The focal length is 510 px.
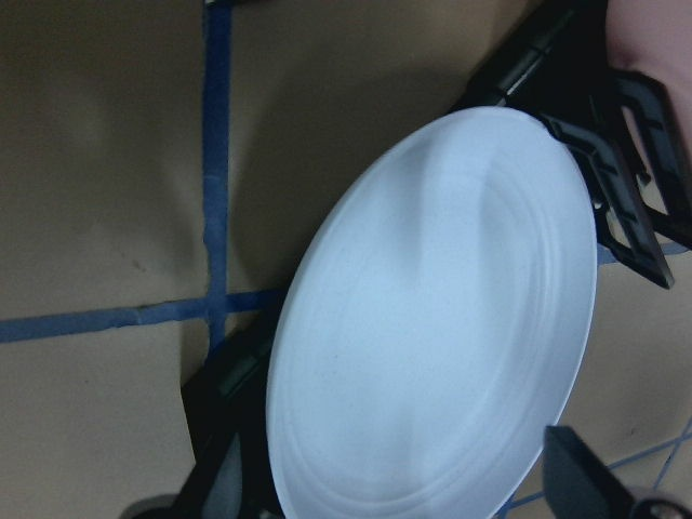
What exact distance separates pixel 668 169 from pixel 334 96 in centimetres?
14.3

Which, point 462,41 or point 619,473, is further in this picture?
point 619,473

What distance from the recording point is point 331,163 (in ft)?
0.750

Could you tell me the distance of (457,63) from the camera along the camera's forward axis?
232 millimetres

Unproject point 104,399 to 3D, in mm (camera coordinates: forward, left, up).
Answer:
(236, 117, -66)

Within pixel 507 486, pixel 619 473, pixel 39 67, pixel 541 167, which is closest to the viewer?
pixel 39 67

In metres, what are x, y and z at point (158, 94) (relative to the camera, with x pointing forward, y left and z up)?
(0.187, 0.073, 0.061)

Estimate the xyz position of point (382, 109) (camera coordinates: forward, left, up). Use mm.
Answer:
(227, -12, 67)

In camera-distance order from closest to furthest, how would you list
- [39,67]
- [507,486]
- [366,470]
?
[39,67], [366,470], [507,486]

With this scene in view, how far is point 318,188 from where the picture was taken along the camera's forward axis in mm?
232

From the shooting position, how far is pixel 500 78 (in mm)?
224

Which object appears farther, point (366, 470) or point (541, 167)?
point (366, 470)

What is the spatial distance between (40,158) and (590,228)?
0.241 meters

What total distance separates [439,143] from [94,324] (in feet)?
0.538

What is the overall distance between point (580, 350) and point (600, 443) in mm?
271

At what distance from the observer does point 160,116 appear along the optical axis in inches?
7.50

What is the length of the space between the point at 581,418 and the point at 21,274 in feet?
1.447

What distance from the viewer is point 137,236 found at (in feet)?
0.682

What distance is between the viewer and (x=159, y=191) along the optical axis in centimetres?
20.3

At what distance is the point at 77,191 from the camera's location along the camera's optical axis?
19.1 centimetres

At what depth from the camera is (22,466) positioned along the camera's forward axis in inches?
9.20

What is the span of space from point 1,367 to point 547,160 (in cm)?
24.8

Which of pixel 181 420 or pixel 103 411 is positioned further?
pixel 181 420
